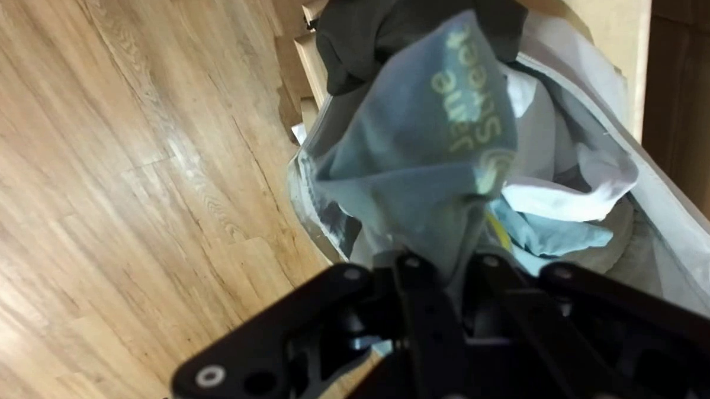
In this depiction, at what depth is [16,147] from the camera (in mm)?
1129

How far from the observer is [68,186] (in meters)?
1.20

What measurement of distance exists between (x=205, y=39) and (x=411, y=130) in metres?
1.02

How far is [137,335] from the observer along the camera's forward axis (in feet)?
5.01

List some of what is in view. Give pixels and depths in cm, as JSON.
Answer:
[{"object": "dark cloth", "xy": [384, 35], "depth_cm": 31.8}, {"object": "wood floor", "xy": [117, 167], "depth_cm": 118.2}]

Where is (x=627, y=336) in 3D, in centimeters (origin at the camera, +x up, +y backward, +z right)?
(-3.3, -10.5, 6.6)

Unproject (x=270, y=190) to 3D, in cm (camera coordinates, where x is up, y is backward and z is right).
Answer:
(2.5, -126.0, -24.6)

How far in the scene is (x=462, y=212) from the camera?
134mm

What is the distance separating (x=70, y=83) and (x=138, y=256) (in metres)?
0.55

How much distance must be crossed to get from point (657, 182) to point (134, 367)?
1776 mm

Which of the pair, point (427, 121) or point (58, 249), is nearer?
point (427, 121)

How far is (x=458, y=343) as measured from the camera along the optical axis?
0.285 ft

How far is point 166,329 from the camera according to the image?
1.52 m

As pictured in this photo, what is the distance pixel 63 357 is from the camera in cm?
155.6

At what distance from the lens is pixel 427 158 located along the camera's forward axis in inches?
5.43

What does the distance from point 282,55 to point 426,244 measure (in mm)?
1008

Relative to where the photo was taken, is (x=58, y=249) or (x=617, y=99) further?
(x=58, y=249)

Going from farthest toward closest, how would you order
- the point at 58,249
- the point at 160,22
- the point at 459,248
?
1. the point at 58,249
2. the point at 160,22
3. the point at 459,248
